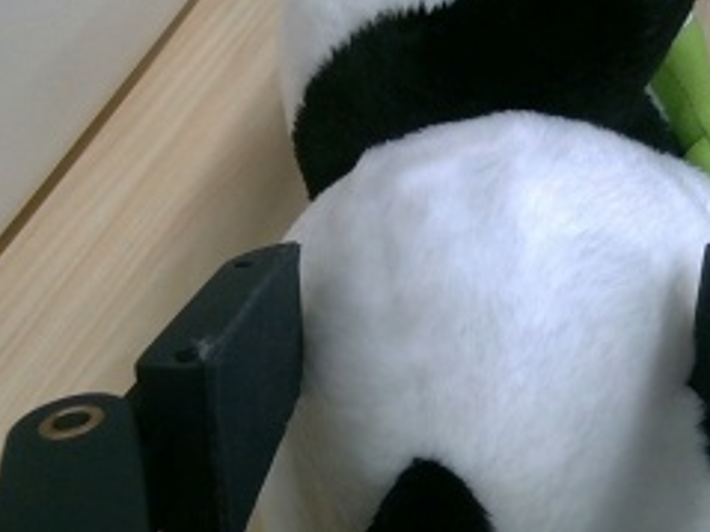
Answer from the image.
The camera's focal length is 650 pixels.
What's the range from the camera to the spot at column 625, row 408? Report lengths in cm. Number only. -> 8.9
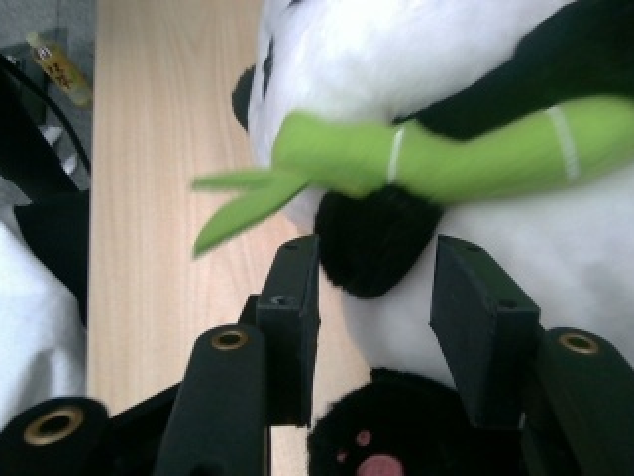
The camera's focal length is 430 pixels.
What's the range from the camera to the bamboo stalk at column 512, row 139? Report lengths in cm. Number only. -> 10.4
